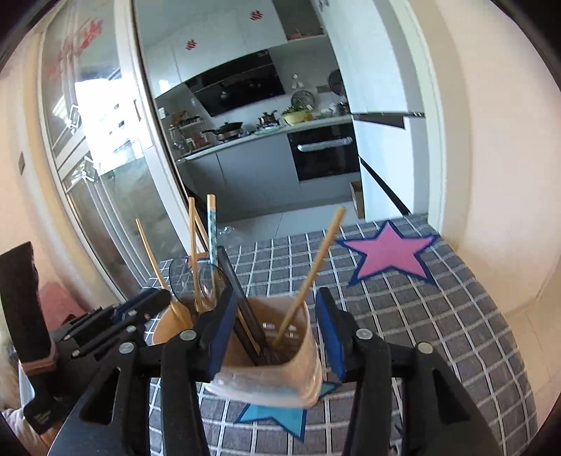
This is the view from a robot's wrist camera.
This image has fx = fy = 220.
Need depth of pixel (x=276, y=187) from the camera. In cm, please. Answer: 194
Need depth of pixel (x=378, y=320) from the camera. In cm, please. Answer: 27
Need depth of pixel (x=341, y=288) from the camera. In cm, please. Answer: 35
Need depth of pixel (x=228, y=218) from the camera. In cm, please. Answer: 219
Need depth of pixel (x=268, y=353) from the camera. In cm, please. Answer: 19
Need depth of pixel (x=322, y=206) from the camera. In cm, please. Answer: 197
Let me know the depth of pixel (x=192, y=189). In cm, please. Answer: 206
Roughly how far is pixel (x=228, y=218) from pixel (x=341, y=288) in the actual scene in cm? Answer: 196
